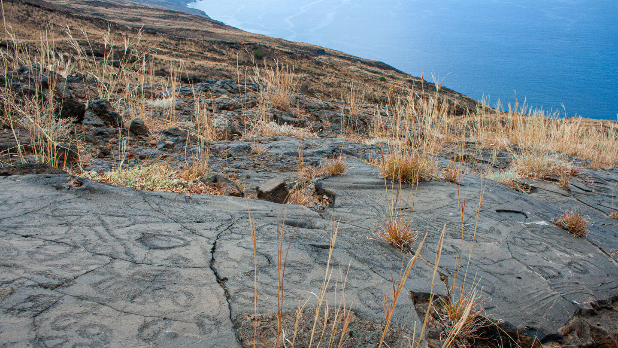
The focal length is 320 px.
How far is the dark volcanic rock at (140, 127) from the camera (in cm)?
467.2
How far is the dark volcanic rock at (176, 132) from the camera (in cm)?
480.5
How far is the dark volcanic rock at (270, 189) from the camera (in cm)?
304.5
